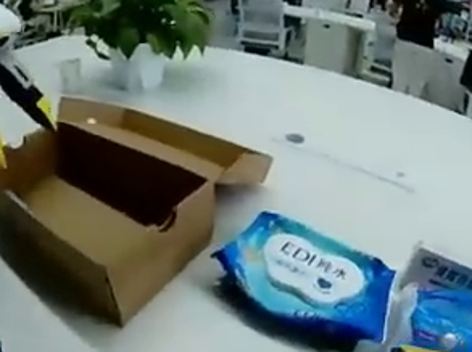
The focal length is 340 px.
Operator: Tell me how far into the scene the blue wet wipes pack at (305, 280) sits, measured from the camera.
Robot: around 306mm
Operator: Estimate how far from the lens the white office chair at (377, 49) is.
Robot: around 2608mm
